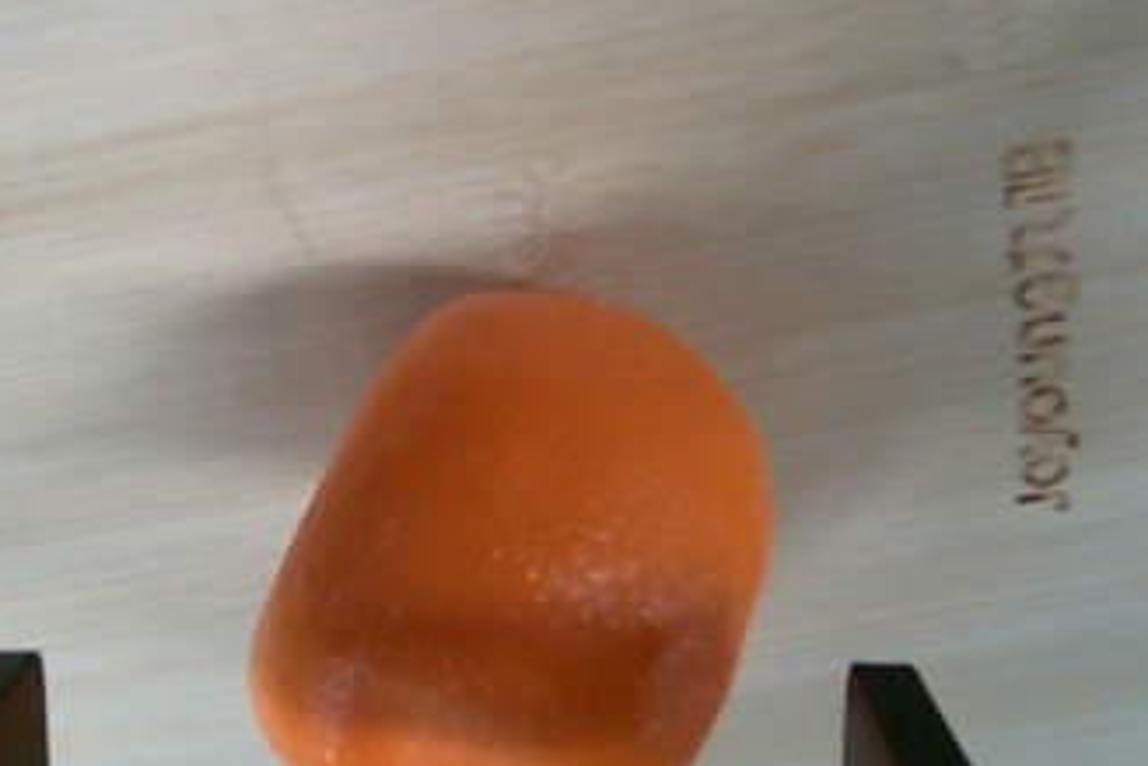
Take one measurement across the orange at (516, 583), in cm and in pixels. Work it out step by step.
Real size ≈ 5.6 cm
Edges: (319, 485), (726, 688)
Apparent size = sqrt((726 - 319)^2 + (688 - 485)^2) = 455 px
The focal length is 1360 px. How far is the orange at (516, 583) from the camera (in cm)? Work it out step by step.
Distance = focal length * real size / apparent size = 1360 * 5.6 / 455 = 16.7 cm
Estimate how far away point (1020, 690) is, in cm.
24.9
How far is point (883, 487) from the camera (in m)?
0.23
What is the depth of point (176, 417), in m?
0.22
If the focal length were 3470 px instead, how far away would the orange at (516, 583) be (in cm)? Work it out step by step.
Distance = focal length * real size / apparent size = 3470 * 5.6 / 455 = 42.7 cm
